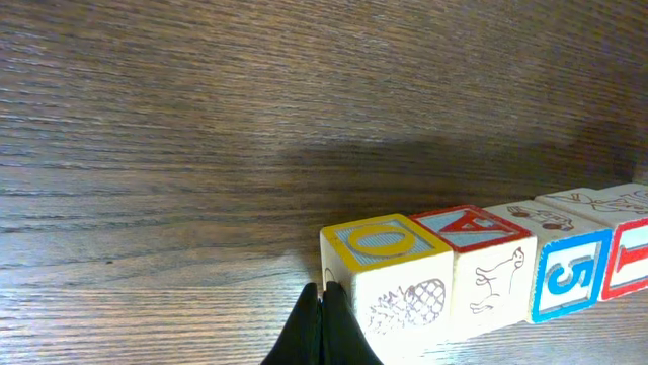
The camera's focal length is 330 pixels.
[request] Of the pale wooden block located at (491, 243) and the cube located at (388, 260), which is nearer to your fingertips?
[reply] cube
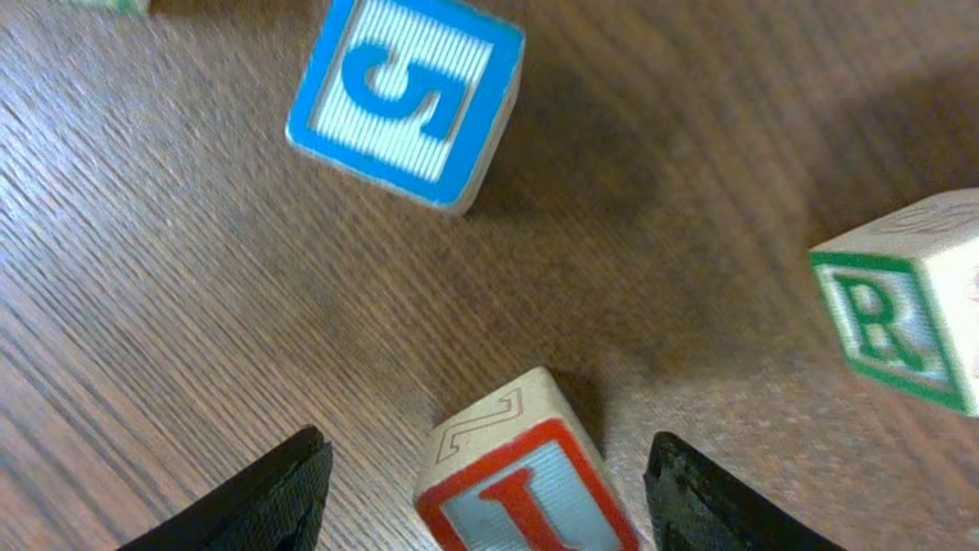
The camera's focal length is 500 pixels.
[request] Of the pale wooden block located at (514, 492) and the blue-marked cube located at (403, 107), which is nearer to your fingertips?
[reply] pale wooden block
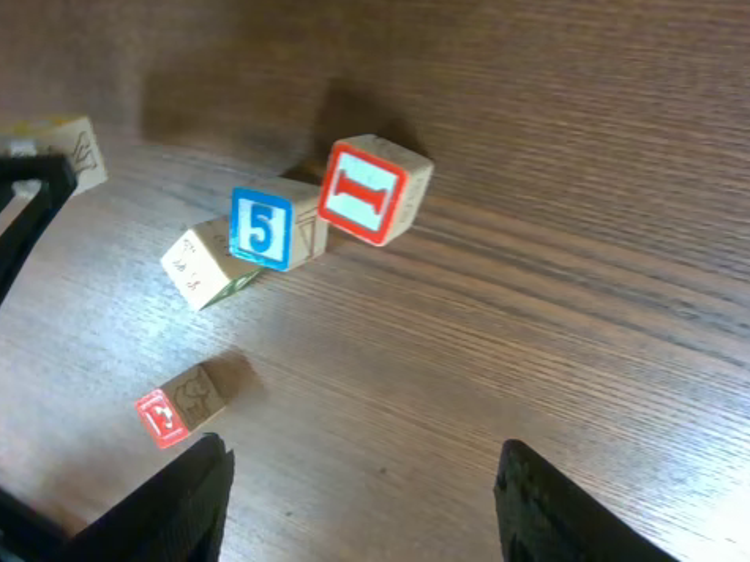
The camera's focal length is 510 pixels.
[request] Of the pale wooden block located at (209, 275) and the cube located at (278, 228), which is nearer to your fingertips?
[reply] cube
